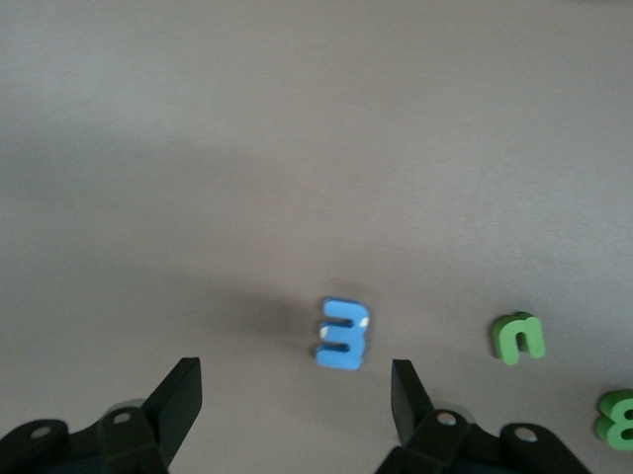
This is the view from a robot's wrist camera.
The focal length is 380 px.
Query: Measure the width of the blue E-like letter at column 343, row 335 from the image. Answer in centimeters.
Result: My estimate is 2.4 cm.
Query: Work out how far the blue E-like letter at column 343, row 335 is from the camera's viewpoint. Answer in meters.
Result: About 0.202 m from the camera.
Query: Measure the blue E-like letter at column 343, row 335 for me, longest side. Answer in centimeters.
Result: 3.8 cm end to end.
